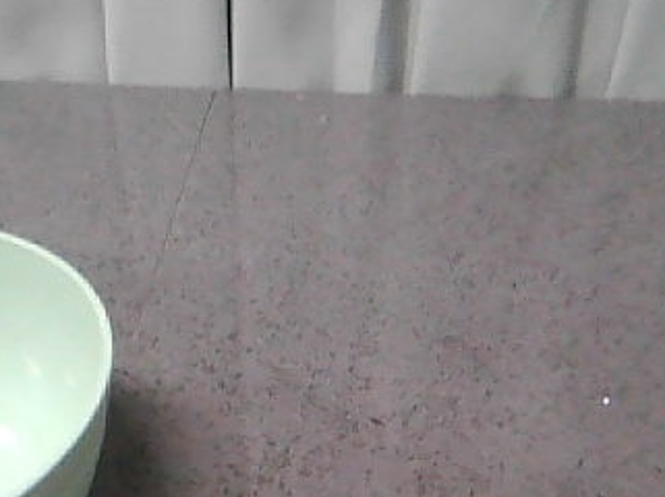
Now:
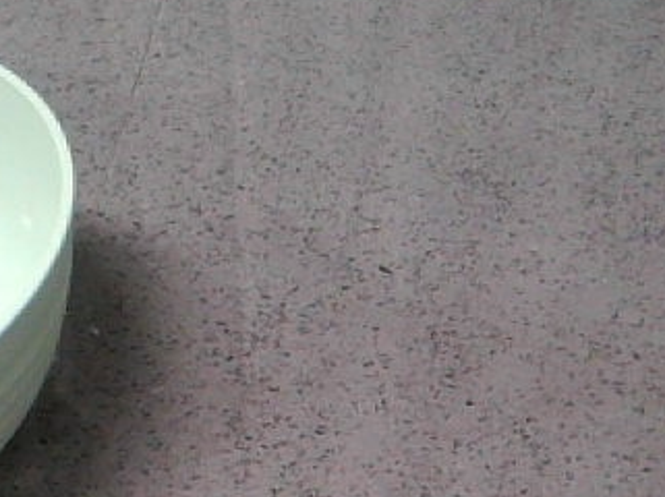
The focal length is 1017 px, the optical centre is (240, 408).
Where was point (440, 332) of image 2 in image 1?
[425, 475]
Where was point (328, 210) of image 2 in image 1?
[326, 370]
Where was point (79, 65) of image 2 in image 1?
[108, 247]
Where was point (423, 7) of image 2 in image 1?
[408, 200]
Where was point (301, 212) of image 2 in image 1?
[302, 371]
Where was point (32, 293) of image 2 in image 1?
[77, 430]
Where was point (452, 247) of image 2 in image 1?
[436, 402]
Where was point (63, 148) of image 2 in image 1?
[103, 319]
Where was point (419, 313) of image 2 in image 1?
[407, 459]
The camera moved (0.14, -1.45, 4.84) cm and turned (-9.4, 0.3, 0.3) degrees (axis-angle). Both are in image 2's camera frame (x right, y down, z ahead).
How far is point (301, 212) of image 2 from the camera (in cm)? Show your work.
In image 1: (302, 371)
Lens distortion: small
Without the rotation = (302, 371) rotated by (9.4, -0.3, -0.3) degrees = (297, 201)
Shift in y = 201 - 212 = -11 px
Pixels from centre = 201 - 408 = -207 px
Depth = (focal length * move down - pixels from centre * move ahead) / shift = (1017 * (-1.45) - (-207) * 4.84) / (-11) = (-1474.65 - (-1001.88)) / (-11) = -472.77 / (-11) = 43.0 cm
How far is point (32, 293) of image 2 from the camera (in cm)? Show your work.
In image 1: (77, 430)
Lens distortion: small
Without the rotation = (77, 430) rotated by (9.4, -0.3, -0.3) degrees = (70, 263)
Shift in x = 70 - 32 = 38 px
Pixels from centre = 70 - 240 = -170 px
Depth = (focal length * move right - pixels from centre * move ahead) / shift = (1017 * 0.14 - (-170) * 4.84) / 38 = (142.38 - (-822.8)) / 38 = 965.18 / 38 = 25.4 cm
